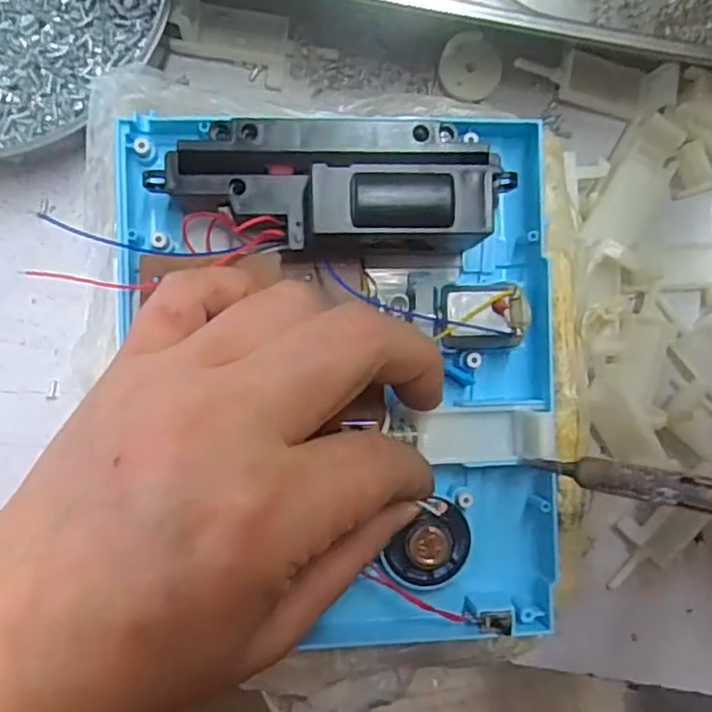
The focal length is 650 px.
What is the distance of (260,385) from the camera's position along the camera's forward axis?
146mm

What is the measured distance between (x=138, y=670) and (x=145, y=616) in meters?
0.01

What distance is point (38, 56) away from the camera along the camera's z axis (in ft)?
0.73

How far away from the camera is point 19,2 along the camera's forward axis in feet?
0.73

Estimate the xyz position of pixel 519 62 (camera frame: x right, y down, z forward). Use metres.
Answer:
(0.061, -0.110, 0.243)

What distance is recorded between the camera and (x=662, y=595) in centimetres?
25.2

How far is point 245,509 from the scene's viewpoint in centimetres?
13.3

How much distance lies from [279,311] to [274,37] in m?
0.13

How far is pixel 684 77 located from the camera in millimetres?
239

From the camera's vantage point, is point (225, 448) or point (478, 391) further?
point (478, 391)

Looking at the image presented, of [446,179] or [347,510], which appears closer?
[347,510]

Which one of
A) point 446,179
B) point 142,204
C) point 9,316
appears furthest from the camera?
point 9,316

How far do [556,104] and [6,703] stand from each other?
0.25m

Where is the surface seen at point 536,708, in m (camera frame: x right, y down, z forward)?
(0.085, 0.166, 0.305)

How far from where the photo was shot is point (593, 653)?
24.9cm

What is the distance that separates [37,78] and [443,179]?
15.0 centimetres

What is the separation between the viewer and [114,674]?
13.6cm

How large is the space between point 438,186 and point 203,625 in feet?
0.40

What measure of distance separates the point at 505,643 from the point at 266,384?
0.13m

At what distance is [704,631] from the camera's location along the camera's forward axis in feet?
0.83

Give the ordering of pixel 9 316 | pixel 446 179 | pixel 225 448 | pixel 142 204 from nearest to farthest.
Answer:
pixel 225 448 → pixel 446 179 → pixel 142 204 → pixel 9 316

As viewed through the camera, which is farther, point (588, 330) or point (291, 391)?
point (588, 330)

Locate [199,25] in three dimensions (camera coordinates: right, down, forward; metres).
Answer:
(-0.057, -0.119, 0.234)
